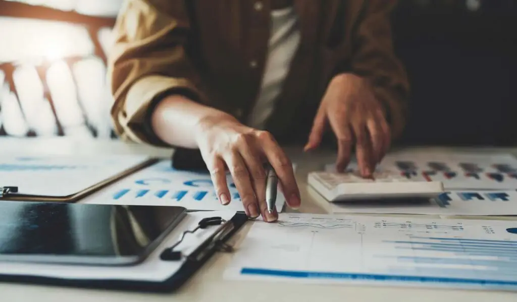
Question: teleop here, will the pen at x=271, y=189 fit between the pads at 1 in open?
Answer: Yes

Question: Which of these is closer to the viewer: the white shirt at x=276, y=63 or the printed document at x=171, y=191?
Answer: printed document

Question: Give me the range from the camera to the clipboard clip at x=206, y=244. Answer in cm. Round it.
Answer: 73

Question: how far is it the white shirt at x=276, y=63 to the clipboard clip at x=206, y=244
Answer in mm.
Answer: 679

